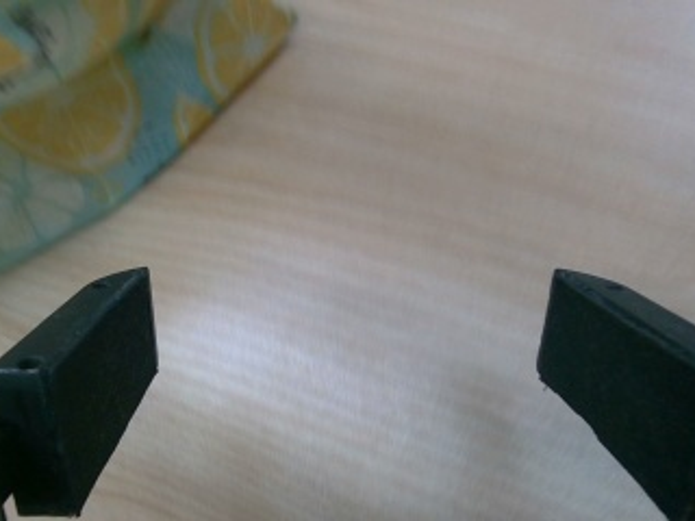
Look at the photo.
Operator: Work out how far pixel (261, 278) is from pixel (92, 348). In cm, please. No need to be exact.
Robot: 8 cm
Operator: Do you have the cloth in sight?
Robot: yes
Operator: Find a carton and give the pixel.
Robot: I can't answer that: there isn't a carton in the photo.
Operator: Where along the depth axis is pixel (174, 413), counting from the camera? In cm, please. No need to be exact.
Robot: 13 cm
